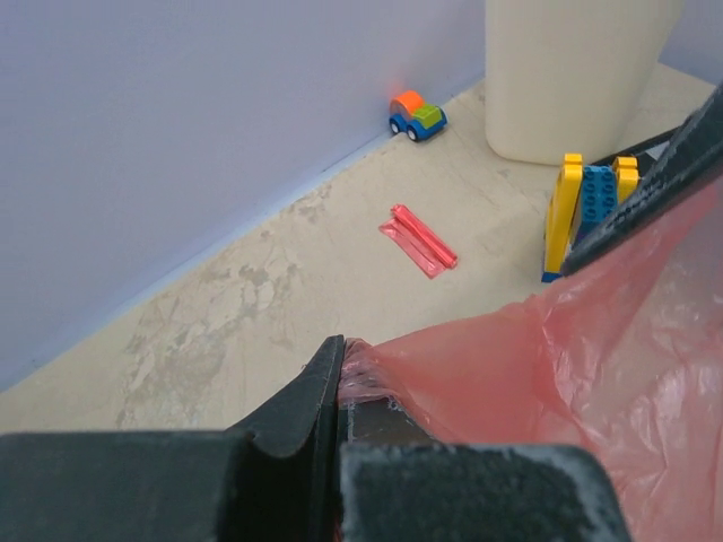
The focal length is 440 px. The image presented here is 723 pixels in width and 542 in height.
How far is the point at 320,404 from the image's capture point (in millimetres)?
88

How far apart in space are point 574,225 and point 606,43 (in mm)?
193

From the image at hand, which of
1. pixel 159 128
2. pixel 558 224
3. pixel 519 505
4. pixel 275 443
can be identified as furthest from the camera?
pixel 159 128

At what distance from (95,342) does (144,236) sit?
0.519 feet

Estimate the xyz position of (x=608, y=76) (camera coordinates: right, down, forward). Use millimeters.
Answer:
(264, -219, 480)

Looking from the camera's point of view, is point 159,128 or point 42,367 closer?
point 159,128

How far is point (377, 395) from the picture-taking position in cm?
9.5

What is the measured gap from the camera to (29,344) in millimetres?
596

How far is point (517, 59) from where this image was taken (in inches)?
19.58

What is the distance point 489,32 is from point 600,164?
0.749 feet

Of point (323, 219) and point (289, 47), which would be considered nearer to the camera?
point (289, 47)

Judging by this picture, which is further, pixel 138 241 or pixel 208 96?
pixel 138 241

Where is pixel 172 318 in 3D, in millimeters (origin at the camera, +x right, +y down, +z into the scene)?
(-265, 60, 591)

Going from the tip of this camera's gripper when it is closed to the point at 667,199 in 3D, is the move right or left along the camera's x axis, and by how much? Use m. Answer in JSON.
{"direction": "right", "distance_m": 0.094}

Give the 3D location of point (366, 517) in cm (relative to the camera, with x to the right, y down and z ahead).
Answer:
(0.0, 1.7, 3.0)

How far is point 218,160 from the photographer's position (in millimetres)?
595

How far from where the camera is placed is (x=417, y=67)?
0.69 metres

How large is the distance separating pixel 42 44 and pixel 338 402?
0.51 meters

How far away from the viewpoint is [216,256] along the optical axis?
2.090 feet

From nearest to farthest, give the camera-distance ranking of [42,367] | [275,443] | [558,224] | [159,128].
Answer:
[275,443]
[558,224]
[159,128]
[42,367]

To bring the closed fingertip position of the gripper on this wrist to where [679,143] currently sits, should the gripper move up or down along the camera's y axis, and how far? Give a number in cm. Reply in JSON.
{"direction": "up", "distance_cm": 6.1}

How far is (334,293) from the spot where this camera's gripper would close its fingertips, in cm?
42.2

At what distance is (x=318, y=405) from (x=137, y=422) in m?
0.53

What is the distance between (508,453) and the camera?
34 millimetres

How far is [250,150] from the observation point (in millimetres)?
613

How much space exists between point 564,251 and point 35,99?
0.57m

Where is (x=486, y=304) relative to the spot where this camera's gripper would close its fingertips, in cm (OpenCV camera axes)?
(14.8, 1.1, 37.5)
